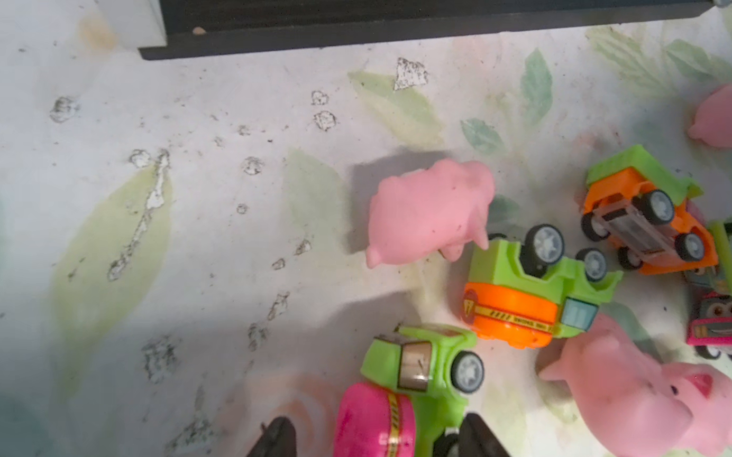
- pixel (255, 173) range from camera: 4.7 inches.
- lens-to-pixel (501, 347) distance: 5.4 inches.
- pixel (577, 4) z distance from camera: 6.3 inches.
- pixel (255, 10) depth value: 4.6 inches.
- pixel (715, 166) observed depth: 7.3 inches.
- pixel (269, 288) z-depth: 4.6 inches.
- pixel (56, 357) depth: 4.0 inches.
